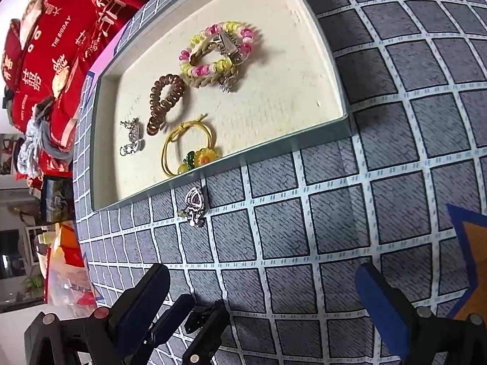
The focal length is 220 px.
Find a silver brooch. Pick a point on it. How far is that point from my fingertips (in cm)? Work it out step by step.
Where the fingertips would meet: pixel (263, 264), depth ≈ 12.9 cm
Silver brooch: pixel (194, 206), depth ≈ 17.5 cm
Ahead = object depth - fingertip depth = 17.5 - 12.9 = 4.6 cm
Right of the fingertips ≈ -5.6 cm
Down from the fingertips ≈ -3.3 cm
Total distance = sqrt(ahead^2 + right^2 + down^2) = sqrt(4.6^2 + (-5.6)^2 + (-3.3)^2) = 8.0 cm
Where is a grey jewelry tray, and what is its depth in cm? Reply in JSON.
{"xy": [324, 43], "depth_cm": 9.5}
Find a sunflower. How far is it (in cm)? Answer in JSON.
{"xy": [206, 155], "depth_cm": 16.0}
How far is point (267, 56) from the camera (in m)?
0.141
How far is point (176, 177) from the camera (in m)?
0.141
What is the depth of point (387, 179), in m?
0.114
